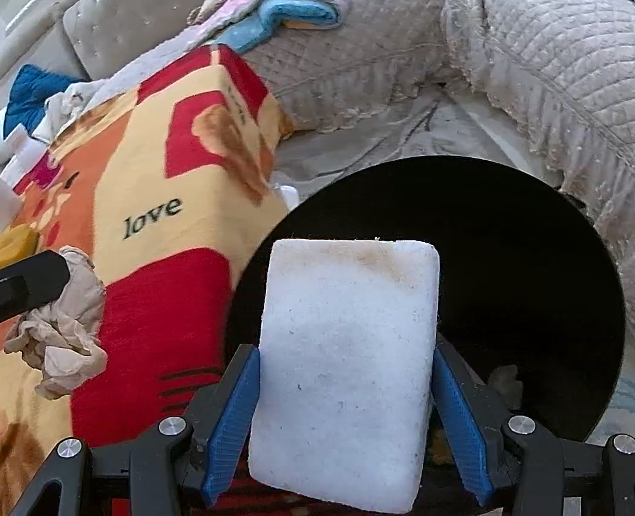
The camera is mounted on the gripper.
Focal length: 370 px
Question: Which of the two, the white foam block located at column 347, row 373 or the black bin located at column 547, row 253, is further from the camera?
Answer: The black bin is further.

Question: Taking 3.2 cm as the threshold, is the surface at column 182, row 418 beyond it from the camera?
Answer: yes

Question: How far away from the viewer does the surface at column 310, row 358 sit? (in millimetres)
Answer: Around 111 mm.

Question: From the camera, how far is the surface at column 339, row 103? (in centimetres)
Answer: Roughly 104.2 cm.

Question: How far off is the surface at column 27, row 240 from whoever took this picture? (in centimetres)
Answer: The depth is 31.4 cm.

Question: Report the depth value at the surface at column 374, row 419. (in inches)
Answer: That's 3.9 in.

